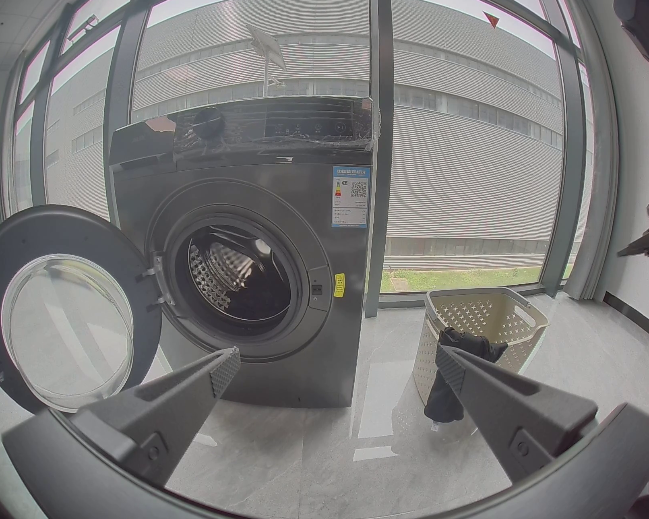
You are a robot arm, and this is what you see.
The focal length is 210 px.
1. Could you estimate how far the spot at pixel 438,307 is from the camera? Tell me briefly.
The spot at pixel 438,307 sits about 66.0 cm away.
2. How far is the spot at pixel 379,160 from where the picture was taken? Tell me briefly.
It's about 79.3 cm away.
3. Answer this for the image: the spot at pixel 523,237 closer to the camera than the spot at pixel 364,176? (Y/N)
N
